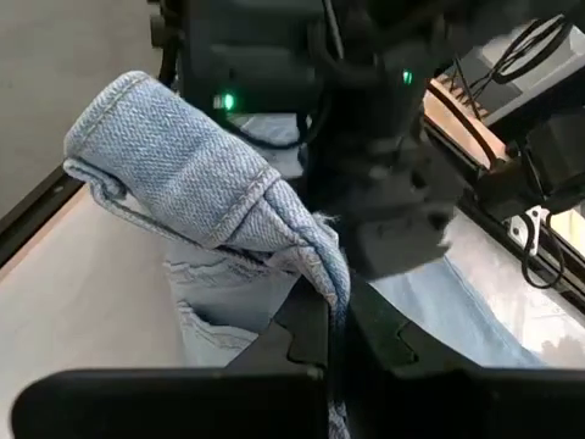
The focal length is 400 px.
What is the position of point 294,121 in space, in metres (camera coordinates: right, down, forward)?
(0.001, -0.048, 0.193)

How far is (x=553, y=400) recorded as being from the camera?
3.5cm

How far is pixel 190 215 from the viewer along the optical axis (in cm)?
9.6

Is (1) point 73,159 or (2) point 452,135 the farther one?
(2) point 452,135

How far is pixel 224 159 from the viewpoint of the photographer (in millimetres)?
95

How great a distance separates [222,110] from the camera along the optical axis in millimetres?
176

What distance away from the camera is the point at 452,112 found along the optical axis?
52.1 centimetres

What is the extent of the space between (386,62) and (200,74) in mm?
78

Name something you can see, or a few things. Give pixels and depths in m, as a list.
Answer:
- waistband (202, 183): 0.095 m

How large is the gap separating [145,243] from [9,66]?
1.150 m

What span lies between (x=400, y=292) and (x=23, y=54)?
4.185ft

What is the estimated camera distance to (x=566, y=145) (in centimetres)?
38.5

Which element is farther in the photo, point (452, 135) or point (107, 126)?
point (452, 135)

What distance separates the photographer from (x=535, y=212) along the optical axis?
1.709ft

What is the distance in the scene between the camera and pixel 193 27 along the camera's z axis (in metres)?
0.155

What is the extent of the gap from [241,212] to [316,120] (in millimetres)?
113

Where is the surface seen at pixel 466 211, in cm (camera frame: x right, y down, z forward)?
(21.2, -1.0, 48.0)

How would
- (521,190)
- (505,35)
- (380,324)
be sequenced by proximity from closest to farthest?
(380,324)
(505,35)
(521,190)
